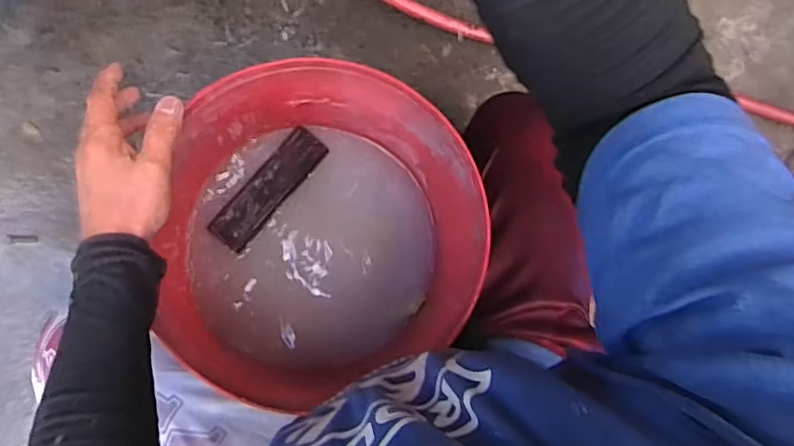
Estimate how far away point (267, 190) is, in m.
0.70
